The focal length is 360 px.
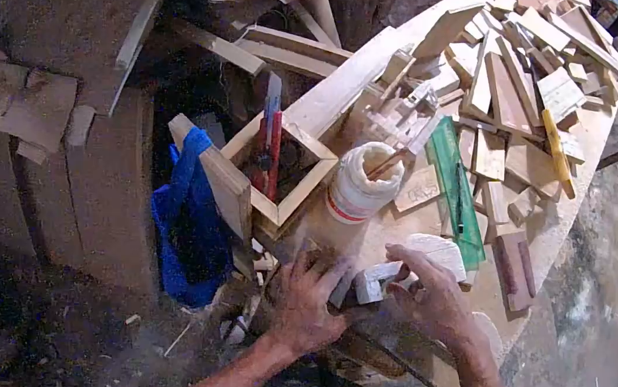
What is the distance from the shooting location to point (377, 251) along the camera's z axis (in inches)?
20.16

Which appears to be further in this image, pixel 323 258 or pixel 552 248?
pixel 552 248

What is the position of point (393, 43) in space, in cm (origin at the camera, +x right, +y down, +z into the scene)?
(12.4, -23.9, 52.6)

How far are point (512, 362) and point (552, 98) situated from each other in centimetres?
135.2

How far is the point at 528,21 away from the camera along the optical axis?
165.8cm

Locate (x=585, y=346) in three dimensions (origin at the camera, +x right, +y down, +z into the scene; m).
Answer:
(1.478, 0.813, 1.400)

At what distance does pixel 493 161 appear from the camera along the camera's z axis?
1.837 ft

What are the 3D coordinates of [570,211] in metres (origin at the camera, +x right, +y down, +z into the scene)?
(0.515, 0.023, 0.581)

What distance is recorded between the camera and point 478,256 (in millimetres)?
514

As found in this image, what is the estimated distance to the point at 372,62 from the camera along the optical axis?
514mm

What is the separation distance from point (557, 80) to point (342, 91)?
1.652 ft

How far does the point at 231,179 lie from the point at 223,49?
54.1cm

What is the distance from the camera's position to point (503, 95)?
0.570m

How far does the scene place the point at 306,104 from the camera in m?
0.485

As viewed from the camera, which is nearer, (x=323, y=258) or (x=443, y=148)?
(x=323, y=258)

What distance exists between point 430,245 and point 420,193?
0.292ft

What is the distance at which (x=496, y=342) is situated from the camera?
1.537 feet

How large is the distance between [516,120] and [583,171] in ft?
0.785

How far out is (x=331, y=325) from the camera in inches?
16.81

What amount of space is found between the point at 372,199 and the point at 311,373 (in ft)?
0.806
